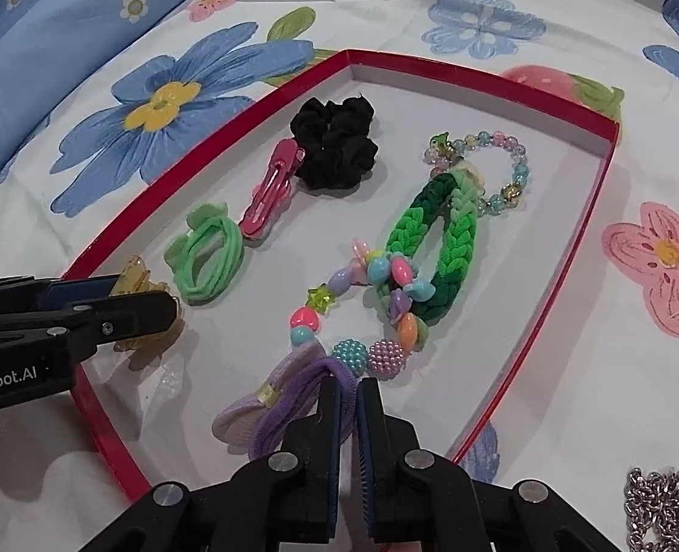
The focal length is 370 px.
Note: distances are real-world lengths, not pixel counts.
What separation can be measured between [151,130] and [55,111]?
27.4 cm

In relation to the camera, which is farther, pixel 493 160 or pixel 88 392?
pixel 493 160

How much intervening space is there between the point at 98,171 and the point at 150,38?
27.6 centimetres

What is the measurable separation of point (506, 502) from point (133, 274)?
0.589 feet

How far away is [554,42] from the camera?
0.23 m

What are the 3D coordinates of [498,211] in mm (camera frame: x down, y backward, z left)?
(-32, -172, -79)

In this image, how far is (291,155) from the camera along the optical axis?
19.2 centimetres

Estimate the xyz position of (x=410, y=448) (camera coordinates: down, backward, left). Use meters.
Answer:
(0.042, -0.083, -0.017)

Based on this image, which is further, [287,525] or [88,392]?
[88,392]

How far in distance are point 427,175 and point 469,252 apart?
0.06 metres

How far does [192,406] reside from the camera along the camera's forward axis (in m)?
0.14

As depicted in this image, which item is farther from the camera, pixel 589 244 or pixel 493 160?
pixel 493 160

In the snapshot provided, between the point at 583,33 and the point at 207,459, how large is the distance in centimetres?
40.7

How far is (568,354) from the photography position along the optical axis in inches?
4.98

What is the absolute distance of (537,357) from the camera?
129mm

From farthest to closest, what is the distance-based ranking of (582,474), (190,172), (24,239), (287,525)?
(24,239)
(190,172)
(582,474)
(287,525)

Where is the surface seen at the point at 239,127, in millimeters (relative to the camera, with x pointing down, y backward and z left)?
(-100, -231, 67)

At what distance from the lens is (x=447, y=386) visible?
5.13 inches

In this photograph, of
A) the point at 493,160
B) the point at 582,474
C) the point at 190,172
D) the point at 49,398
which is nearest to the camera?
the point at 582,474

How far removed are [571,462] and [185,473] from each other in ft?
0.49

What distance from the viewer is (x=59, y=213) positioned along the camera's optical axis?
0.24 m

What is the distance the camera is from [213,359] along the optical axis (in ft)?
0.52

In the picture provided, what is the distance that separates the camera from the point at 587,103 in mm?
195
